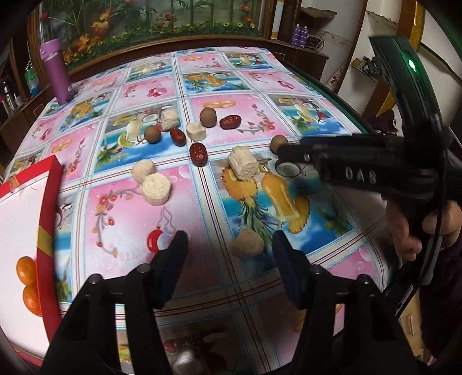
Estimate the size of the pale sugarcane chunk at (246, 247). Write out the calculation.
Real size ≈ 2.4 cm
Edge pixels: (239, 257), (257, 233)
Size in pixels = √((257 - 239)² + (257 - 233)²) = 30 px
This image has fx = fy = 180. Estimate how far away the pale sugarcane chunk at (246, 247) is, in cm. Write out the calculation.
Depth = focal length × real size / size in pixels = 180 × 2.4 / 30 = 14.4 cm
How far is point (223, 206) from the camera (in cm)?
16.3
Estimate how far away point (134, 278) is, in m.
0.065
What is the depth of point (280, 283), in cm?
12.3
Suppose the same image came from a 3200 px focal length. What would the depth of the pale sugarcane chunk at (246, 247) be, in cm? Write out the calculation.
Depth = focal length × real size / size in pixels = 3200 × 2.4 / 30 = 256.0 cm
